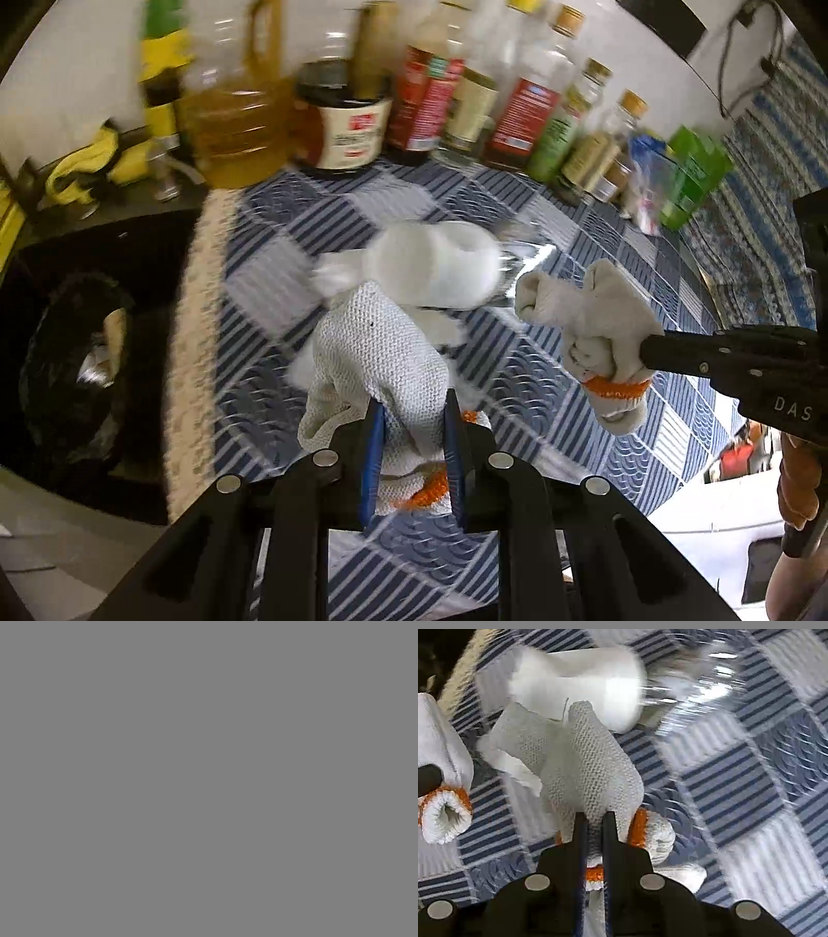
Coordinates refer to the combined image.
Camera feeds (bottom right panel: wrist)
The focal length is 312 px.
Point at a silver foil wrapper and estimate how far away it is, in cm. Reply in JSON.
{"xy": [702, 684], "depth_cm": 22.0}
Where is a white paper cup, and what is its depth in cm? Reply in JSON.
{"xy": [581, 686], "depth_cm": 22.0}
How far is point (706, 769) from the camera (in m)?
0.25
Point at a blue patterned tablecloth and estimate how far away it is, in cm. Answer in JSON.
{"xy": [822, 765], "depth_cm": 22.0}
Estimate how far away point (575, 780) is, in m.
0.12
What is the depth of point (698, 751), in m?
0.26
